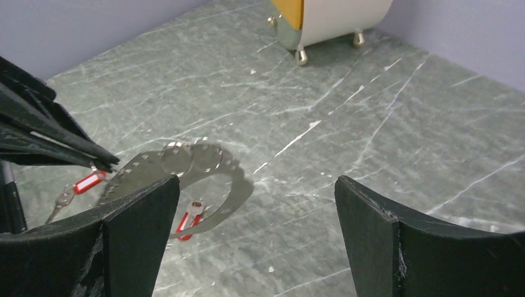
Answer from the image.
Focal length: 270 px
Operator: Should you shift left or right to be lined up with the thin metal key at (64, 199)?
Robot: left
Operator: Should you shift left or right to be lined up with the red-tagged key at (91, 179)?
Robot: left
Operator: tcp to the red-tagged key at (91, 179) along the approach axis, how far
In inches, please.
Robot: 5.6 in
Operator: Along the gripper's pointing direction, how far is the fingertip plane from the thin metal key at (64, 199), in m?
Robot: 0.113 m
